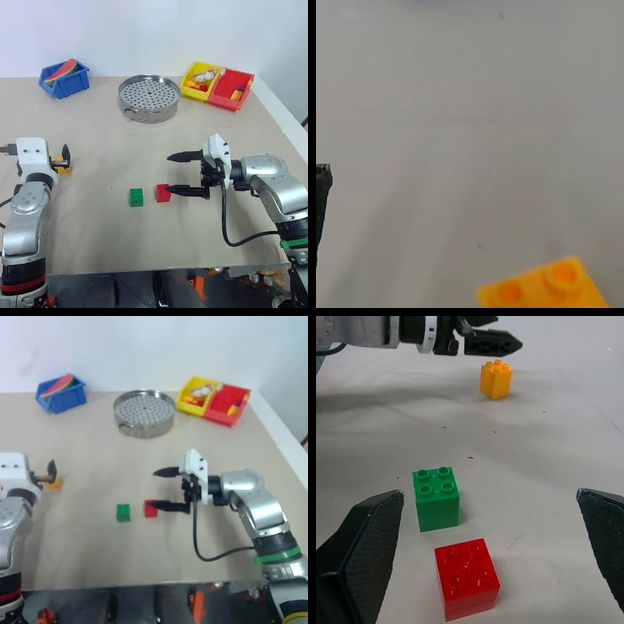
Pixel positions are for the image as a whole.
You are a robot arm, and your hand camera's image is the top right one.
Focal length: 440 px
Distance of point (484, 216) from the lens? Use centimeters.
The depth of point (484, 216) is 19.2 cm.

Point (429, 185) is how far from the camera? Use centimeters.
From the lens, point (429, 185) is about 21.0 cm away.

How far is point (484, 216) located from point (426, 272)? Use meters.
Between point (484, 216) and point (426, 272), the distance is 0.036 m.

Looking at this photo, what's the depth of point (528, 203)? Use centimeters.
Measured from the camera, point (528, 203) is 19.4 cm away.

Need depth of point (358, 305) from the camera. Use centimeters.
Point (358, 305) is at a depth of 16.3 cm.

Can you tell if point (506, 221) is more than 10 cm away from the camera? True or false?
True.

